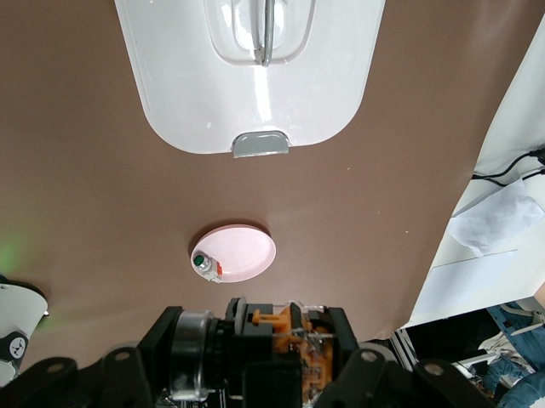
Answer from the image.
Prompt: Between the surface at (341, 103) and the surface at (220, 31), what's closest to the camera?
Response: Looking at the surface at (341, 103) and the surface at (220, 31), the camera sits closer to the surface at (220, 31).

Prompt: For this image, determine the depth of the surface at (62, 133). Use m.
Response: The distance from the camera to the surface at (62, 133) is 0.467 meters.

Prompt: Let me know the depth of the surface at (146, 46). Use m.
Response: The depth of the surface at (146, 46) is 0.285 meters.

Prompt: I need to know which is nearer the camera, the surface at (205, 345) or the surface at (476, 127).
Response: Depth-wise, of the surface at (205, 345) and the surface at (476, 127), the nearer is the surface at (205, 345).

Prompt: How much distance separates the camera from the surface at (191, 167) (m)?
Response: The distance between the lens and the surface at (191, 167) is 0.554 meters.

